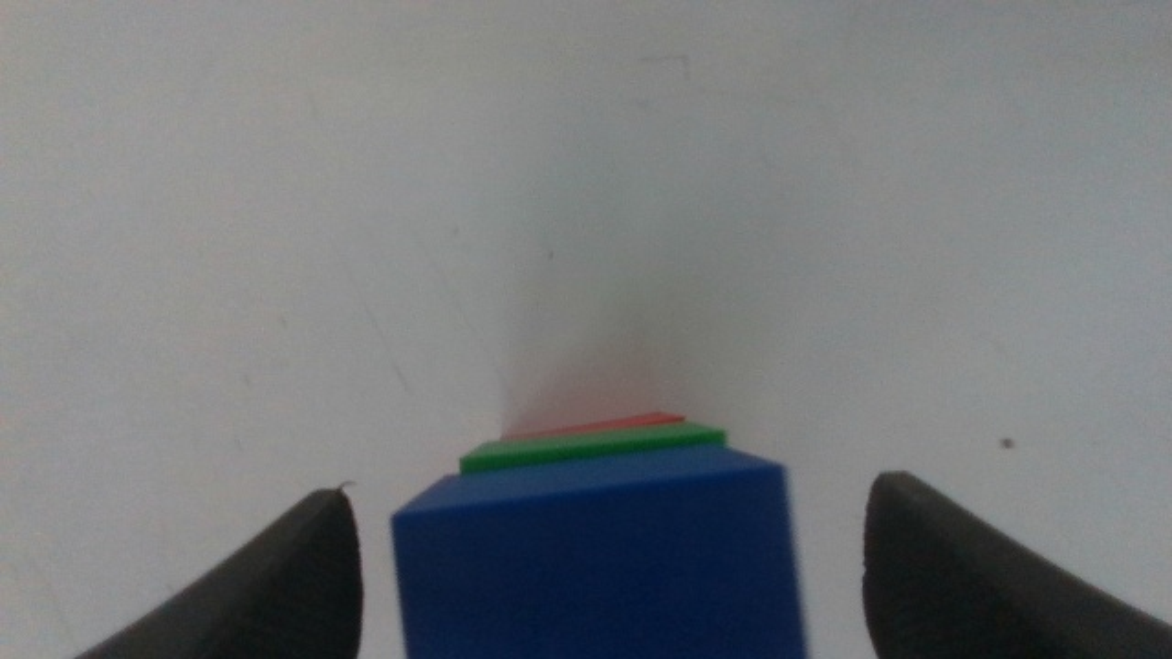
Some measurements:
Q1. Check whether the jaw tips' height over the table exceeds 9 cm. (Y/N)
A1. Y

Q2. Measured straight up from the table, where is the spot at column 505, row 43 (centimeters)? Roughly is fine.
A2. About 0 cm

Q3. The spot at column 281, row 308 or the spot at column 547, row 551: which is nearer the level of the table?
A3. The spot at column 281, row 308

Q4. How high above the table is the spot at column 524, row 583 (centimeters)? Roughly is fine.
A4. About 12 cm

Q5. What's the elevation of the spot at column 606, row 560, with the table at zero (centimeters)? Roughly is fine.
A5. About 12 cm

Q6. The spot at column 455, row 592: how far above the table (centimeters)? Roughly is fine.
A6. About 12 cm

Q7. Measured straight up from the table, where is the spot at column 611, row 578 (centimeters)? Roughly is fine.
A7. About 12 cm

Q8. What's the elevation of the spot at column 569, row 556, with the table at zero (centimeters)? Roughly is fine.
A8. About 12 cm

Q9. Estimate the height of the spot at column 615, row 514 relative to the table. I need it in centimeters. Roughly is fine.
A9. About 12 cm

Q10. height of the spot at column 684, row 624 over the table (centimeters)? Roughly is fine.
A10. About 12 cm

